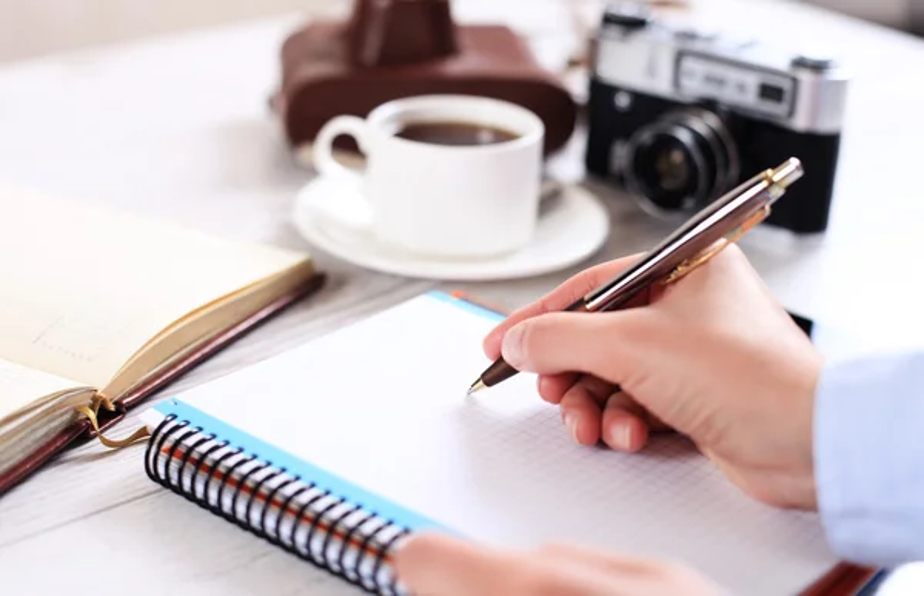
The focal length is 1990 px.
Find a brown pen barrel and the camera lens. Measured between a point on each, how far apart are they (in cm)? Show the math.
Brown pen barrel: at (508, 370), depth ≈ 70.3 cm
Camera lens: at (681, 162), depth ≈ 90.8 cm
Offset across the image ≈ 12.1 cm
Depth offset = 90.8 - 70.3 = 20.5 cm
Total distance = √(offset across the image² + depth offset²) = √(12.1² + 20.5²) = 23.8 cm
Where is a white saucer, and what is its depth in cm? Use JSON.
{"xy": [542, 254], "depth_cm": 86.4}
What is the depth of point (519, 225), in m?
0.857
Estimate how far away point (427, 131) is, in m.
0.884
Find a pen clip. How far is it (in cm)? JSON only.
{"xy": [718, 245], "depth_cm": 69.5}
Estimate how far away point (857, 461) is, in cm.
64.4
